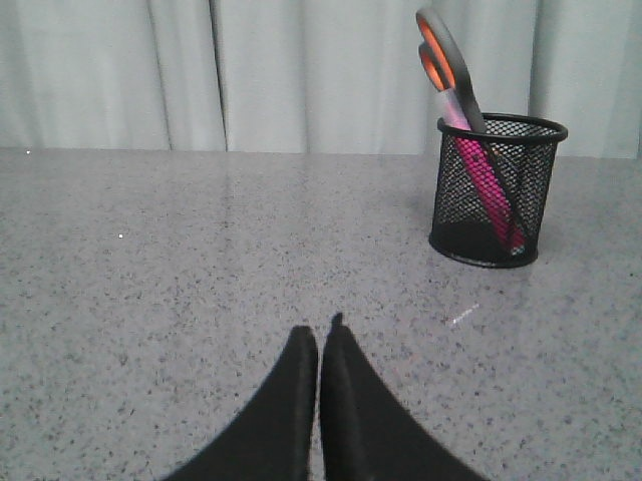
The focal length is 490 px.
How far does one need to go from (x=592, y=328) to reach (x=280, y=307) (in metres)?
0.184

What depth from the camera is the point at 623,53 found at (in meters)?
0.608

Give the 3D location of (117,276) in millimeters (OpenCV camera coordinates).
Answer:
(-138, 38, 337)

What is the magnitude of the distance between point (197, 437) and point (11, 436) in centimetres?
7.7

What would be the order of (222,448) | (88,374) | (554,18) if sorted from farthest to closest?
1. (554,18)
2. (88,374)
3. (222,448)

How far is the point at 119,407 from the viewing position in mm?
225

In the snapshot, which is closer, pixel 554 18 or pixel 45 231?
pixel 45 231

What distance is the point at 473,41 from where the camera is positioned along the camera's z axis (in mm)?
608

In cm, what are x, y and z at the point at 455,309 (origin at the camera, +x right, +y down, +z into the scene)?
(8.3, 5.5, 30.7)

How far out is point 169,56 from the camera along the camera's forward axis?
60.6 centimetres

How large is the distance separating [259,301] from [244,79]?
0.376 meters

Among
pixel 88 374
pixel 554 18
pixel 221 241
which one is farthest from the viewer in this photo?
pixel 554 18

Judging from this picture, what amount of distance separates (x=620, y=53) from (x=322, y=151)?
0.386 meters

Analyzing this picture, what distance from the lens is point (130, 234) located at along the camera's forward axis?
1.311ft

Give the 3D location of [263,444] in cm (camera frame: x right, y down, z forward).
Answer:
(-0.8, 3.0, 6.8)

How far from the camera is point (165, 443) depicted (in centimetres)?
20.7

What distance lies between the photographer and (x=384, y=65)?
23.80 inches

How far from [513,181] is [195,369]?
231mm

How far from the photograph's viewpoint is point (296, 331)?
0.109 meters

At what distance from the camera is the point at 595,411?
0.230 m

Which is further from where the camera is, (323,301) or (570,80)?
(570,80)

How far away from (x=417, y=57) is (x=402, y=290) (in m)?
0.376
